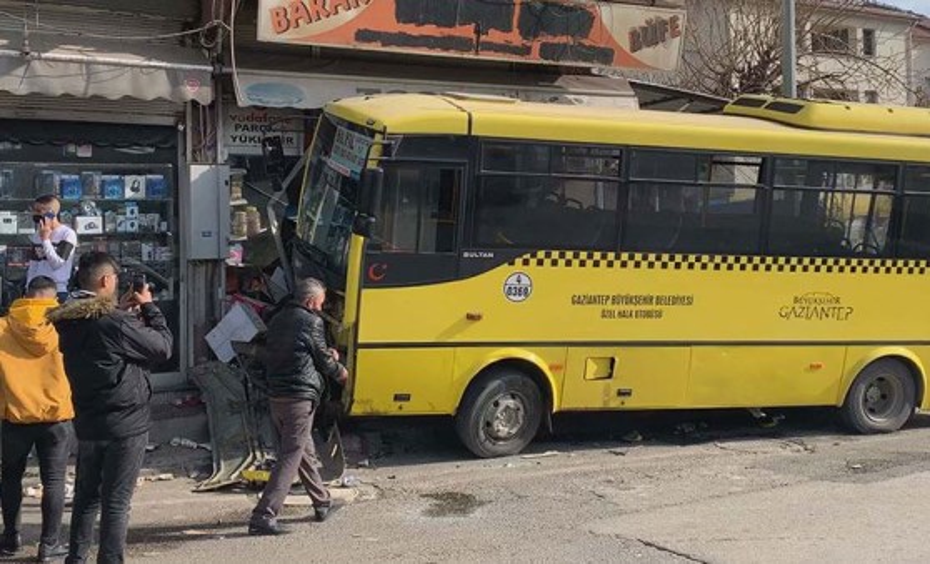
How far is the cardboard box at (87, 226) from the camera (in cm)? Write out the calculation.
Edge pixels: (74, 225), (103, 225)
Physical size ~ 28.0 cm
Size in pixels = 103 - 74 = 29 px
Focal length ~ 990 px
Depth = focal length * physical size / size in pixels = 990 * 28.0 / 29 = 955.9 cm
